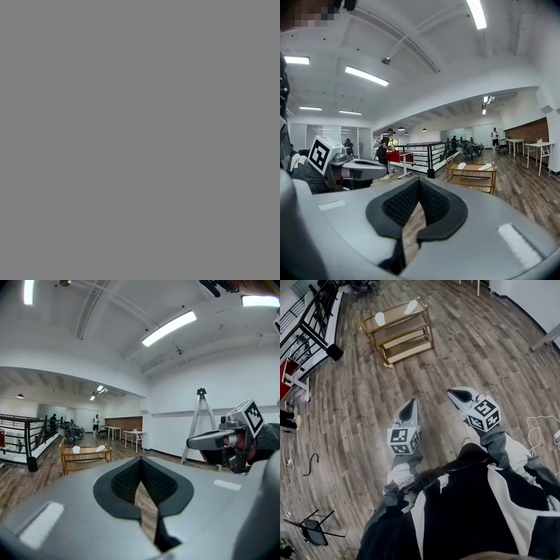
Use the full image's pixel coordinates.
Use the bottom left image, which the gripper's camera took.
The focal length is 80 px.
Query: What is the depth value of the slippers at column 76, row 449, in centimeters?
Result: 92.8 centimeters
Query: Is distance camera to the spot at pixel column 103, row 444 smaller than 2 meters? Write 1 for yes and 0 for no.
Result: 0
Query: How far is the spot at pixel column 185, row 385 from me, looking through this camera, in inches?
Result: 86.7 inches
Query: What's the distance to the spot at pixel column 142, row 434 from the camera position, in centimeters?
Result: 326.4 centimeters
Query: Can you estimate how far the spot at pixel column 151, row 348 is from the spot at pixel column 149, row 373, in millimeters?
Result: 1114 millimeters
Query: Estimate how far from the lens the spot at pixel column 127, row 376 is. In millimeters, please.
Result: 2570 millimeters
